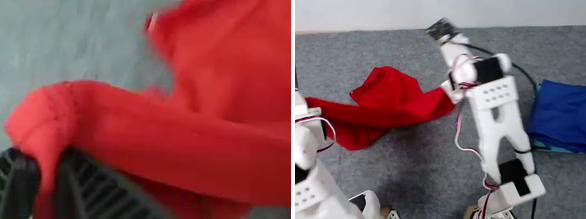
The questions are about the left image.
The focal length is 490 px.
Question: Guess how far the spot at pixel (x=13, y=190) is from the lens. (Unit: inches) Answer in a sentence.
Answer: The spot at pixel (x=13, y=190) has a depth from the camera of 4.4 inches.

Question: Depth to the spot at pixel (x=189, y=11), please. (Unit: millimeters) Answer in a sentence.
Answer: The estimated depth of the spot at pixel (x=189, y=11) from the camera is 337 millimeters.

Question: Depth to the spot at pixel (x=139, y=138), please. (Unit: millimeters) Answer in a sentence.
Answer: The estimated depth of the spot at pixel (x=139, y=138) from the camera is 143 millimeters.

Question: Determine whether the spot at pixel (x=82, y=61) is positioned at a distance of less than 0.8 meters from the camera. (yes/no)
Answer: Yes

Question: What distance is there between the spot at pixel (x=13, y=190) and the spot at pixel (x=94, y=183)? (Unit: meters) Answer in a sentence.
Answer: A string stretched from the spot at pixel (x=13, y=190) to the spot at pixel (x=94, y=183) would measure 0.019 meters.

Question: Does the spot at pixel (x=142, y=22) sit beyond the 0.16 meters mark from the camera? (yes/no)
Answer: Yes

